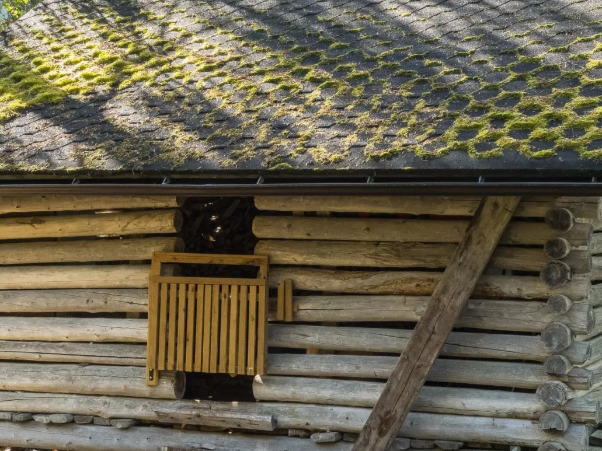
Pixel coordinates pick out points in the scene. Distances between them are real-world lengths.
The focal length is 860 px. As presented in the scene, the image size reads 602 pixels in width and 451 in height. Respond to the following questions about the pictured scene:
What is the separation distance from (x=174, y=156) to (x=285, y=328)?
1847mm

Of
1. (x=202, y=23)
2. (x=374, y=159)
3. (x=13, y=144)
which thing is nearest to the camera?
(x=374, y=159)

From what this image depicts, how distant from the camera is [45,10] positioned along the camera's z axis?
37.7 feet

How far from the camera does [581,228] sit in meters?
6.78

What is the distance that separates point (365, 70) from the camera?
7.90 m

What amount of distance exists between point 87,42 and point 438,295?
5.57 meters

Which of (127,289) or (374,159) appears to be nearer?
(374,159)

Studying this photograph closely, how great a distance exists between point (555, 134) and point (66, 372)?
5.06 metres

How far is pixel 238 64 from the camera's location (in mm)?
8639

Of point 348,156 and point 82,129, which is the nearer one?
point 348,156

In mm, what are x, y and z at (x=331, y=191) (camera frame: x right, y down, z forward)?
(236, -264, 6606)

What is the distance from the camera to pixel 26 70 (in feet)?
32.0

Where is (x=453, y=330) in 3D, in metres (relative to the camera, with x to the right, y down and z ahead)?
(1.29, 0.89, 7.33)

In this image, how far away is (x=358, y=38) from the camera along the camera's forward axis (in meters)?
8.61

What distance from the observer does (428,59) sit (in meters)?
7.82

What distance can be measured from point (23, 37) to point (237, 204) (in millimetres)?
3920

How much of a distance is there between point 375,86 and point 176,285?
254 cm

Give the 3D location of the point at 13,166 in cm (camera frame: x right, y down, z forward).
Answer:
(-251, -52, 754)

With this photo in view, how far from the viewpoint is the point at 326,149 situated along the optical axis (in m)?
6.80

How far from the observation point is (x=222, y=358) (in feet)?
25.4

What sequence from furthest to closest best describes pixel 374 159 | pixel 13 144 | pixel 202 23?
1. pixel 202 23
2. pixel 13 144
3. pixel 374 159

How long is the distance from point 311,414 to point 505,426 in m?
1.66
